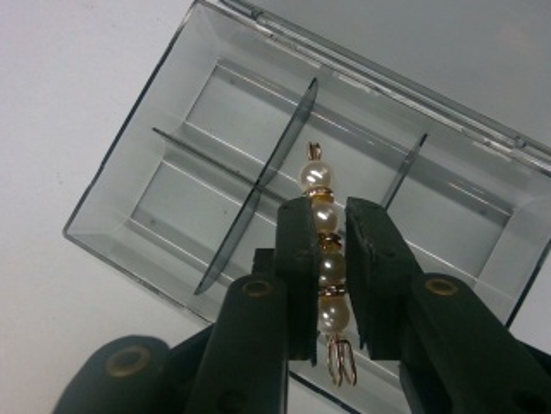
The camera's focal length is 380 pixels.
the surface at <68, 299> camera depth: 0.21 metres
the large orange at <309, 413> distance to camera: can't see any large orange
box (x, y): <190, 173>
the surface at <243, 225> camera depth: 0.19 metres
